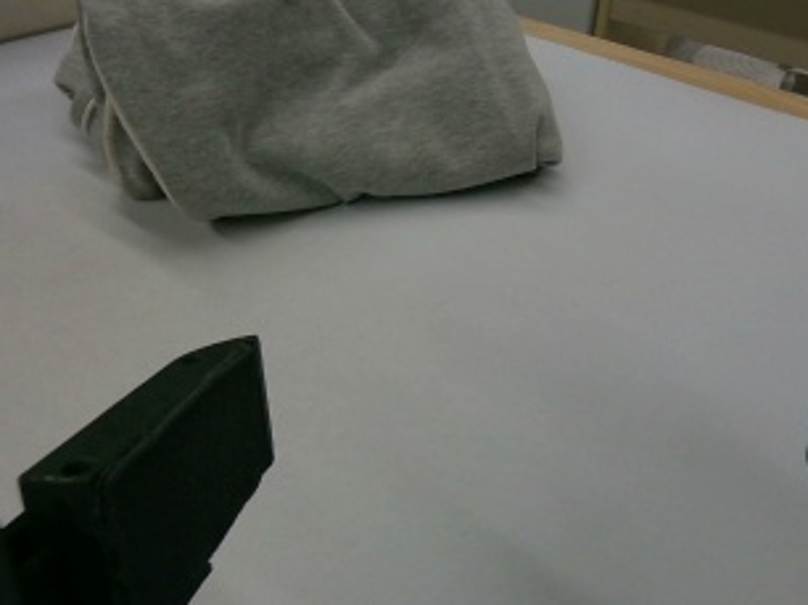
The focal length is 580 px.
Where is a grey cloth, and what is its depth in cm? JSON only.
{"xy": [260, 106], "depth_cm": 22.9}
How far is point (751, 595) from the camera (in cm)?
14.7
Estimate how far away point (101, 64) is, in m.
0.211
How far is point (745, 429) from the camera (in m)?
0.185
